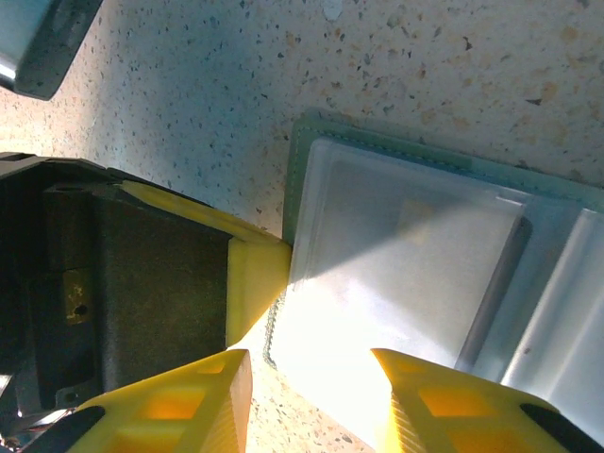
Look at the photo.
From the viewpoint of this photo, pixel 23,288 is 86 millimeters away.
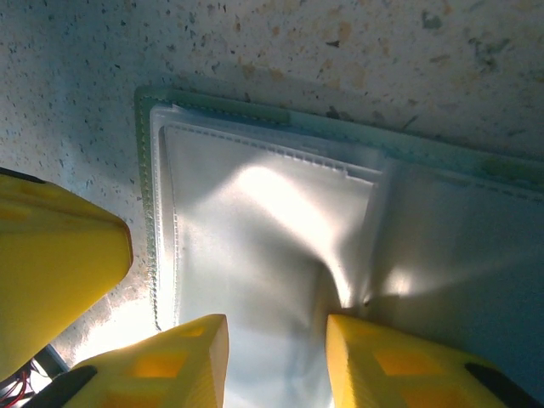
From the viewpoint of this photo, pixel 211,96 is 98 millimeters away.
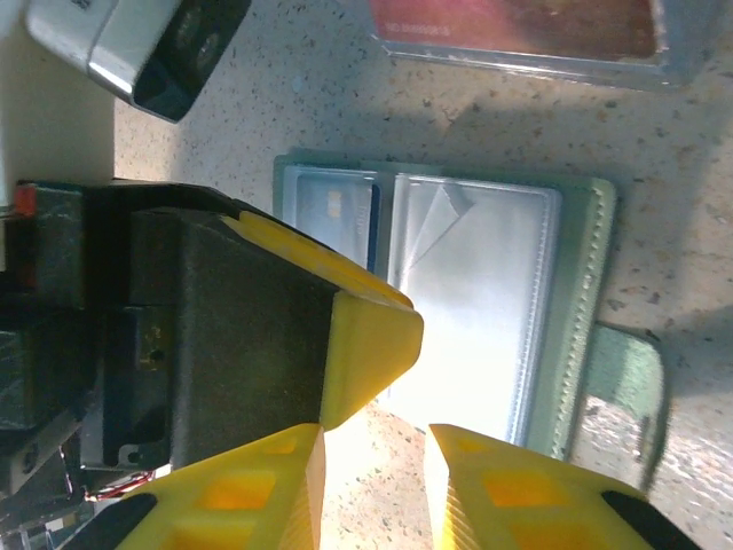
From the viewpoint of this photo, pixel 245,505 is 72 millimeters away.
